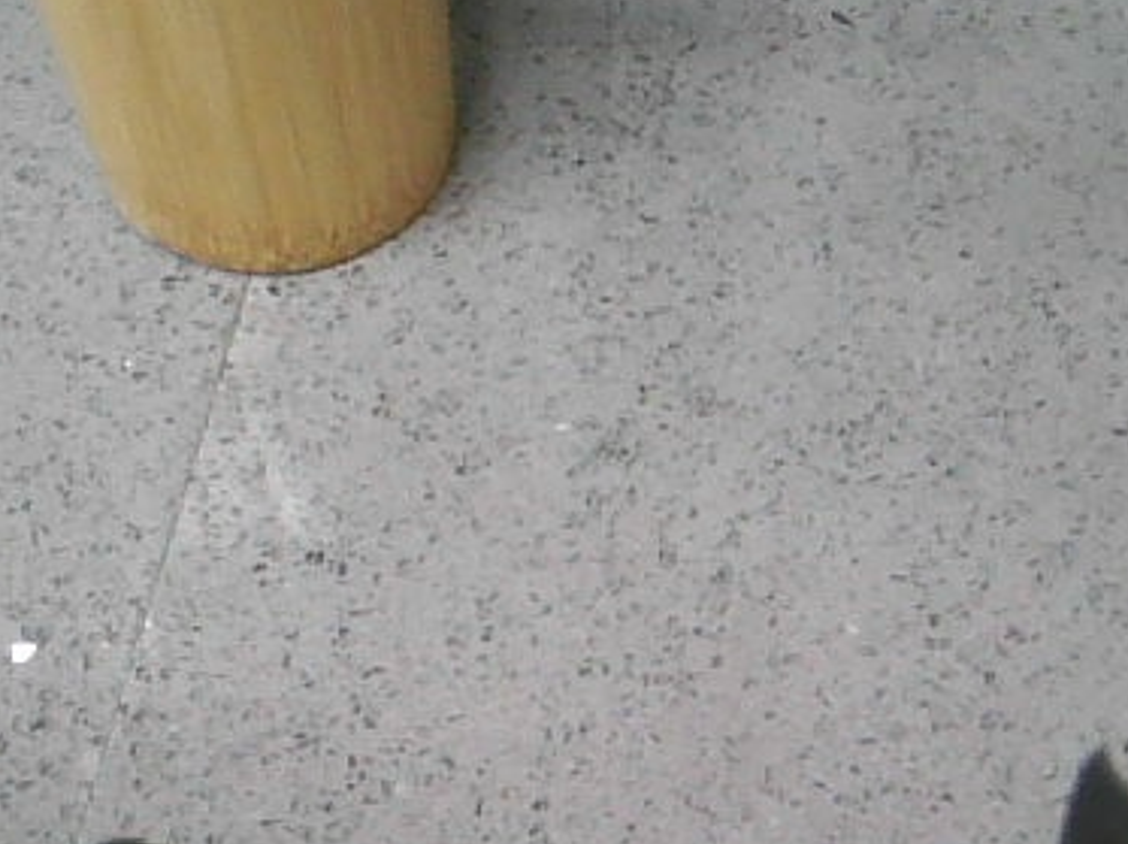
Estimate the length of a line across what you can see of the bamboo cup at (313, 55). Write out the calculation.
Physical span ≈ 7.7 cm
Opposite edges: (61, 55), (452, 55)
Span in pixels = 452 - 61 = 391 px
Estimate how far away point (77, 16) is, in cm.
27.0
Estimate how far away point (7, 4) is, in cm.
36.2
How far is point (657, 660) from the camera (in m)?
0.283
